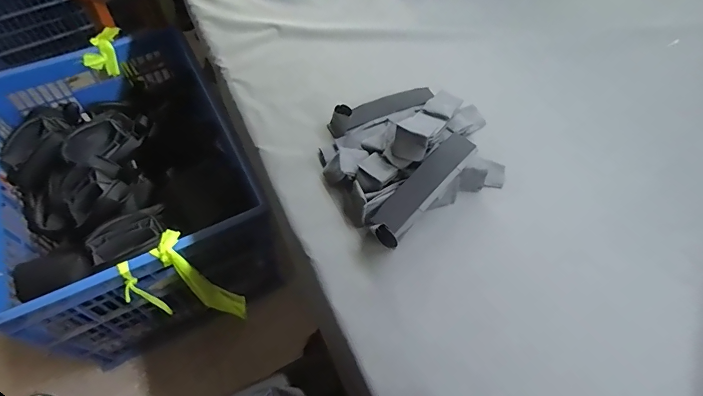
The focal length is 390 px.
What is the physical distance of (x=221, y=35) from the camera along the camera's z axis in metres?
0.811

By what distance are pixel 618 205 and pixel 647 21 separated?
57.3cm

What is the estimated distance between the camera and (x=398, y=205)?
0.533 meters

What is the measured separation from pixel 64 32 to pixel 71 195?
1.790 m

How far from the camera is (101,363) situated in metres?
1.219

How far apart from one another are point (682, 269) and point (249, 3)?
3.006 feet

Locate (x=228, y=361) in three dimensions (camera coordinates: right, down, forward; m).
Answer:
(-0.414, 0.550, 1.282)

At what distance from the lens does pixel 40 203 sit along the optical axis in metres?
1.115

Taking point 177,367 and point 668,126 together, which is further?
point 177,367

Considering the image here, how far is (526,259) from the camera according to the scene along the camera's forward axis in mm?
657

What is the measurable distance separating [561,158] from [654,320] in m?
0.271

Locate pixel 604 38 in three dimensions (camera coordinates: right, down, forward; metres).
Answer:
(0.543, -0.344, 0.883)

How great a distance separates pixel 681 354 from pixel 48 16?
2892 millimetres

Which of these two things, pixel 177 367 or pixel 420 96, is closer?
pixel 420 96

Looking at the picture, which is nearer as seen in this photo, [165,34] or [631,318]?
[631,318]

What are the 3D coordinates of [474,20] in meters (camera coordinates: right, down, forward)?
(0.262, -0.383, 0.868)

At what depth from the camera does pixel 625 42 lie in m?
0.876

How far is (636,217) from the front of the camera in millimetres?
605

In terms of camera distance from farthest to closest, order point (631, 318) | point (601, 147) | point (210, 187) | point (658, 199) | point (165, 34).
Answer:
point (165, 34) > point (210, 187) > point (601, 147) > point (658, 199) > point (631, 318)

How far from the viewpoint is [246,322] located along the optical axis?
1.309 m

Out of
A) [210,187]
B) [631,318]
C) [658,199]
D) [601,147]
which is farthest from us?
[210,187]

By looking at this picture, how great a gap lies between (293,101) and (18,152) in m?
0.972

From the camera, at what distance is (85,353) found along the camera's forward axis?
1.088 m
